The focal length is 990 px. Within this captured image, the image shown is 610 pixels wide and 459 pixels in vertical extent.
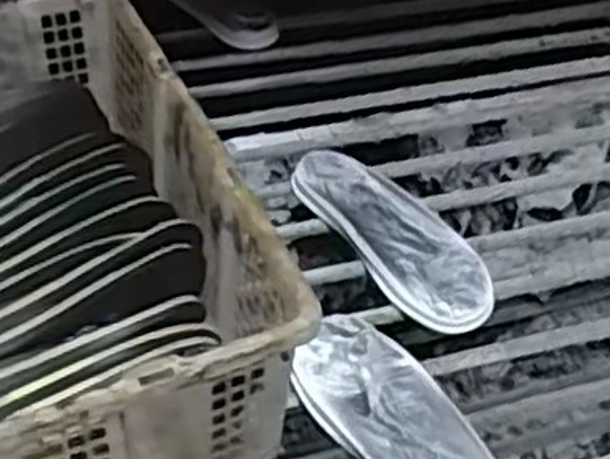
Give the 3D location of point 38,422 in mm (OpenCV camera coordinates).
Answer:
(-155, 110, 591)

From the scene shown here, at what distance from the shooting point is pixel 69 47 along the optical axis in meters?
0.97

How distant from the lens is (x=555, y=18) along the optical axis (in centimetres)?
140.5

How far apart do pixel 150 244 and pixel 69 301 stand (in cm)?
7.4

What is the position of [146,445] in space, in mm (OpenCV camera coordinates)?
(-107, 144, 690)

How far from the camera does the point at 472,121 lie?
1.20m

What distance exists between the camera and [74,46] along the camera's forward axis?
37.97 inches

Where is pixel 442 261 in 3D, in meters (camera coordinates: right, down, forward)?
(0.131, 0.029, 0.961)

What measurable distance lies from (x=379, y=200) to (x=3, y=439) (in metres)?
0.52

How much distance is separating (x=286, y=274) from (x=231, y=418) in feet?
0.37

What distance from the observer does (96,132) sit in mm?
875

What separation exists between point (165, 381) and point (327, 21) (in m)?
0.82

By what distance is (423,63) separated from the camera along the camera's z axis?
1270 mm

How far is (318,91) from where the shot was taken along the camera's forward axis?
1235 millimetres

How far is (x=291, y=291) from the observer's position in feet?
2.21

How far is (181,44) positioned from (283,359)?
72.1cm

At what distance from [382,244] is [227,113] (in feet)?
1.07

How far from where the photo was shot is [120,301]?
2.437 feet
